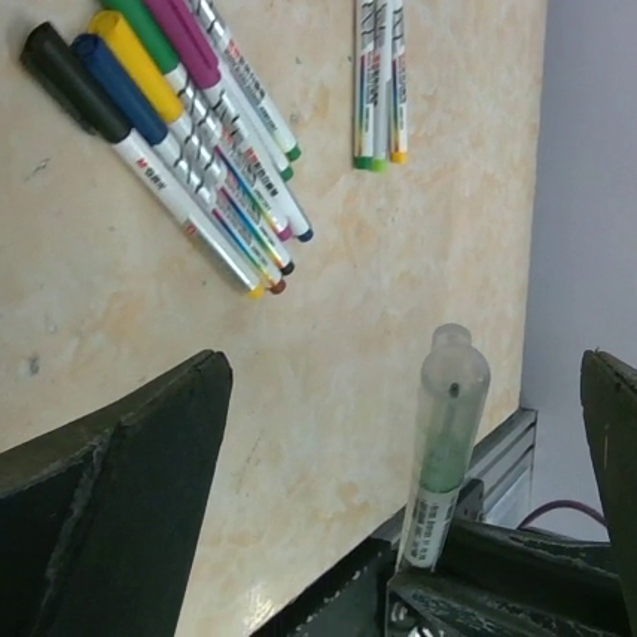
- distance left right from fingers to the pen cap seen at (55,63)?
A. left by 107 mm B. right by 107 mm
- A. left by 107 mm
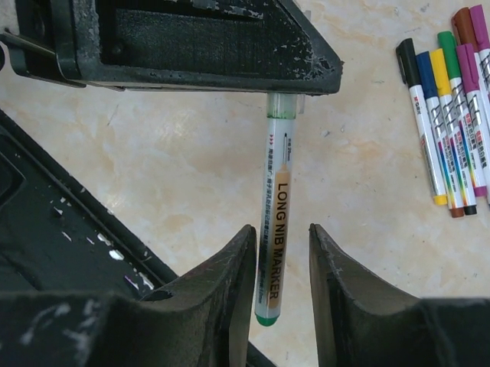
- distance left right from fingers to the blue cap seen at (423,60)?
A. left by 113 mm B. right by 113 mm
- B. right by 113 mm
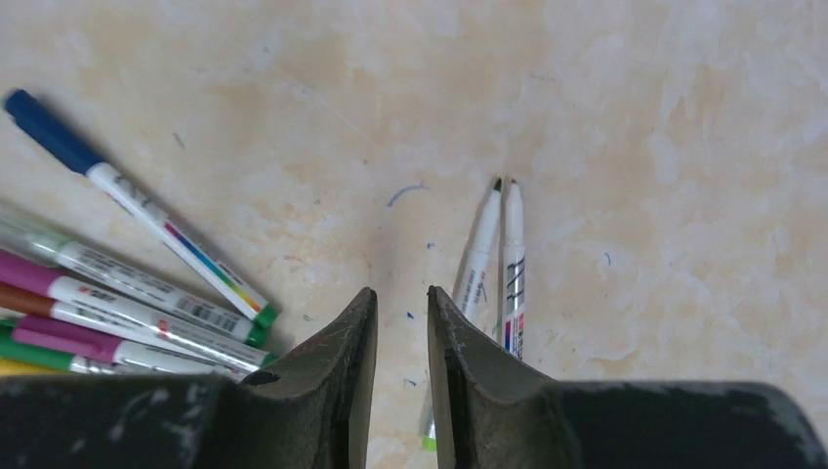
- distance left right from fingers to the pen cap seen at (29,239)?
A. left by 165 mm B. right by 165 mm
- A. left by 165 mm
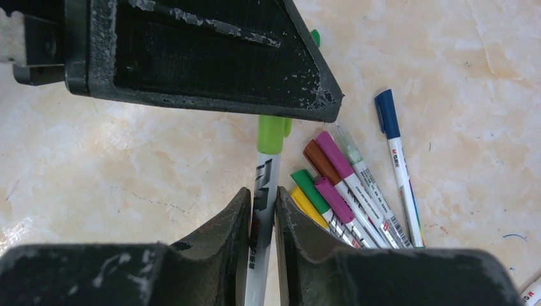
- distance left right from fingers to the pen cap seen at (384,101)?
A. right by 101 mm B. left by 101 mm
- A. right by 101 mm
